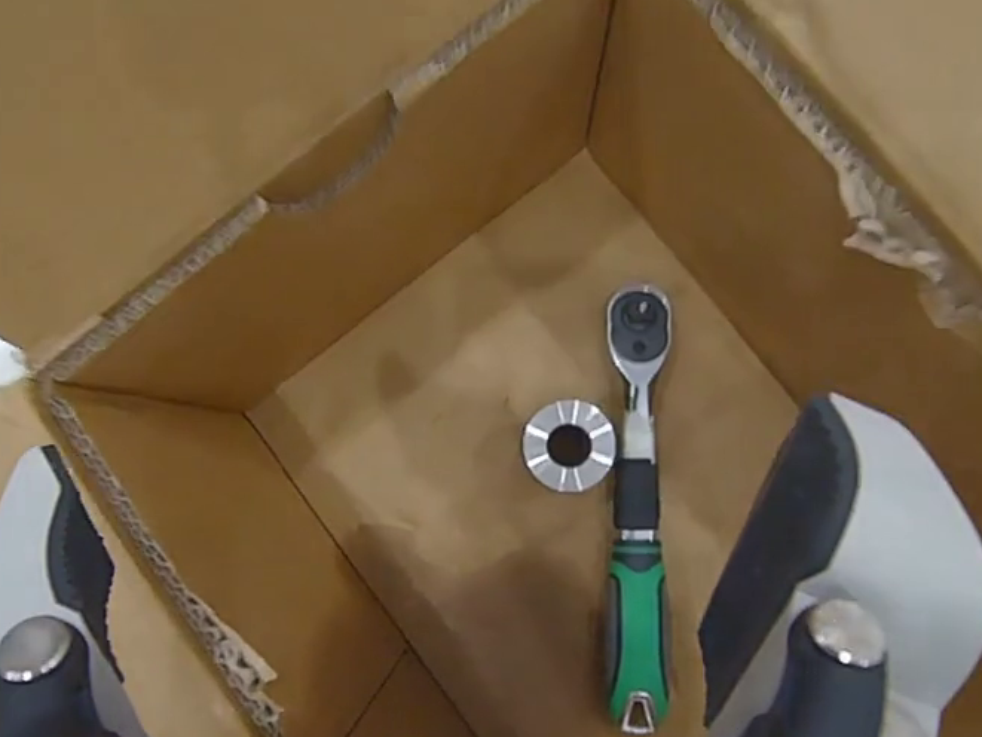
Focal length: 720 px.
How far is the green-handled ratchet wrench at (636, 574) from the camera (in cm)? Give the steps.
True size: about 19.6 cm
Endpoints: (636, 734), (638, 286)
Size in the image = sqrt((638 - 636)^2 + (734 - 286)^2) = 448 px
Depth = focal length * true size / size in the image = 720 * 19.6 / 448 = 31.5 cm
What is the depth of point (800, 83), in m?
0.19
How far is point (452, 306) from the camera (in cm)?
35.4
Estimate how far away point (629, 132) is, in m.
0.29
